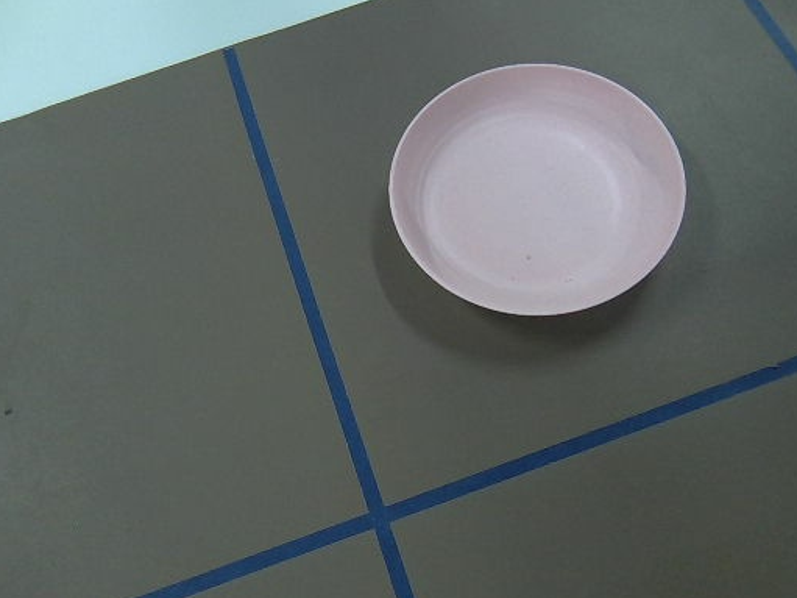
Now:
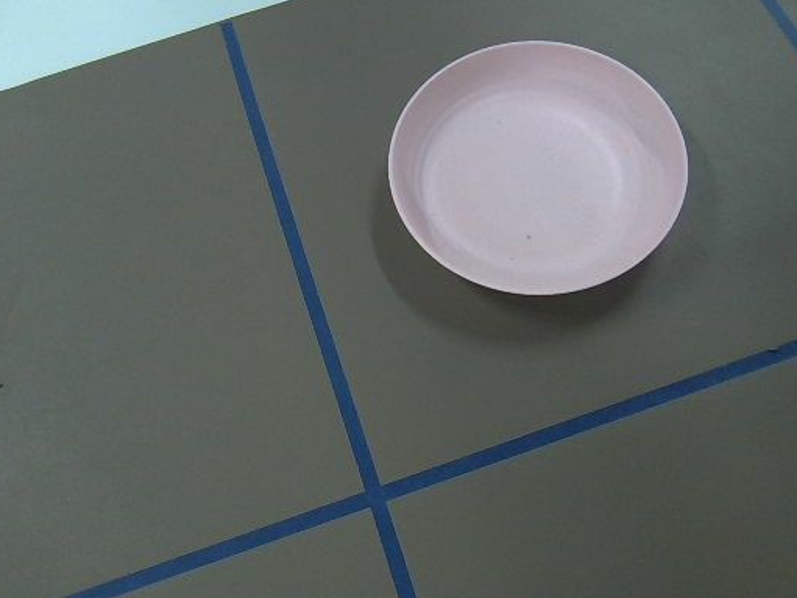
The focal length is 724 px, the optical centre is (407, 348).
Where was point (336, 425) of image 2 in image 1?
[339, 447]
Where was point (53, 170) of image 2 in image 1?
[60, 197]
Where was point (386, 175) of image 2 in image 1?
[386, 198]
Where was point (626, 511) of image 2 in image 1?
[628, 530]
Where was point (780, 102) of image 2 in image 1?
[777, 119]
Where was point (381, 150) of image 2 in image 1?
[381, 173]
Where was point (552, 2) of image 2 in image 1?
[550, 24]
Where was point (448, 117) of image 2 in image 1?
[448, 140]
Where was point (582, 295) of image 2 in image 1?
[583, 315]
